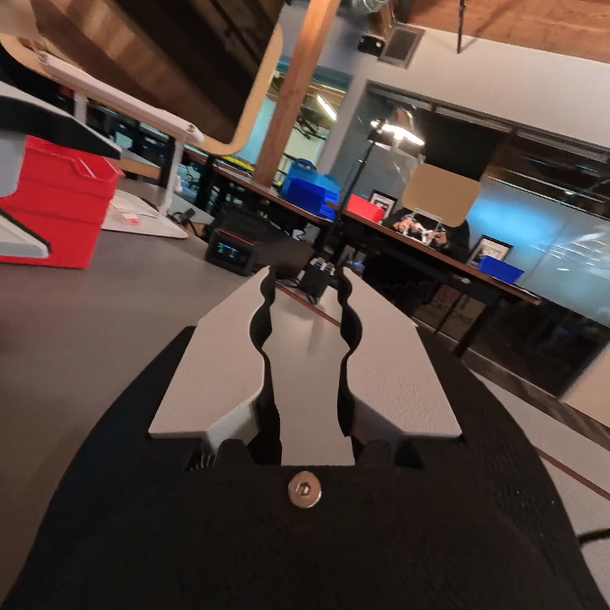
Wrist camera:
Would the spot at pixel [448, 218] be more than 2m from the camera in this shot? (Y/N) N
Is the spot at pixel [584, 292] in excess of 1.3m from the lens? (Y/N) Y
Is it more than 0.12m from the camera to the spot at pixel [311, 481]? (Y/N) N
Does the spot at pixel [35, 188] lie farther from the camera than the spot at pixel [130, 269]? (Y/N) N
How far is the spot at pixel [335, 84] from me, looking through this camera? ~3.74m
